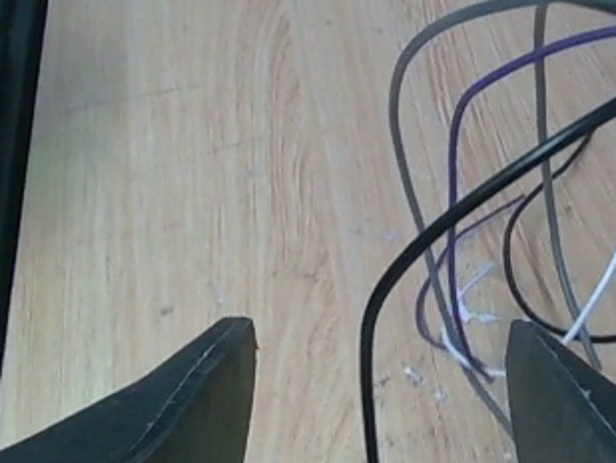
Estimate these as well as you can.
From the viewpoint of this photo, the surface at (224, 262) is 34 cm away.
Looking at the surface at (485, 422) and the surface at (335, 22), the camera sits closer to the surface at (485, 422).
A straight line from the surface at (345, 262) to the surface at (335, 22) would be 16 cm long.
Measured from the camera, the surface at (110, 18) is 47 cm away.
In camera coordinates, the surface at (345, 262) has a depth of 33 cm.
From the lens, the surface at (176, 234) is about 36 cm away.
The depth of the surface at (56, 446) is 9 cm.
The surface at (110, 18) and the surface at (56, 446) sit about 42 cm from each other.
